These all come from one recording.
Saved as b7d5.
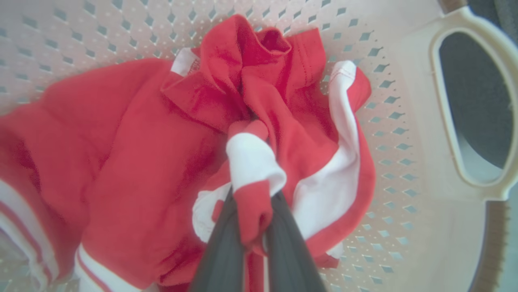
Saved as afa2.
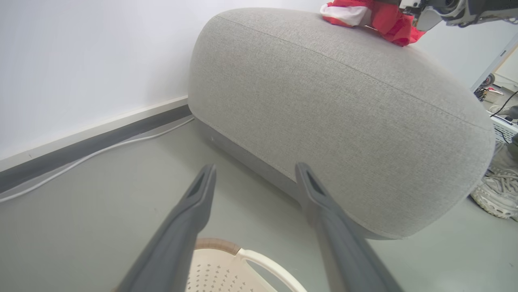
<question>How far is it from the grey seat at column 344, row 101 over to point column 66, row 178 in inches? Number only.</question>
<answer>21.7</answer>
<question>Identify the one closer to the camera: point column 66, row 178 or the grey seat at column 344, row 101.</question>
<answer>grey seat at column 344, row 101</answer>
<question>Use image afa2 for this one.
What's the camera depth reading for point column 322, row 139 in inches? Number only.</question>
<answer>12.5</answer>
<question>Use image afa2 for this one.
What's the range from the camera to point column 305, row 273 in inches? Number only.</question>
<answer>14.8</answer>
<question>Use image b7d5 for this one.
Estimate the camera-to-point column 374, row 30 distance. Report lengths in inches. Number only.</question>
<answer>4.8</answer>
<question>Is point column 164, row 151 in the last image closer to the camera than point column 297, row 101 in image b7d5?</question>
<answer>no</answer>
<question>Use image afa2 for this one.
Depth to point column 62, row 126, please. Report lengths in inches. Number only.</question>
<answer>15.2</answer>
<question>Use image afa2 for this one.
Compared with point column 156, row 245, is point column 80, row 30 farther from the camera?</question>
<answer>yes</answer>
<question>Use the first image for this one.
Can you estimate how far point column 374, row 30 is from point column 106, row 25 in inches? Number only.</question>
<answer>6.6</answer>
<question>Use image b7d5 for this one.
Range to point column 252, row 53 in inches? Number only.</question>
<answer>5.6</answer>
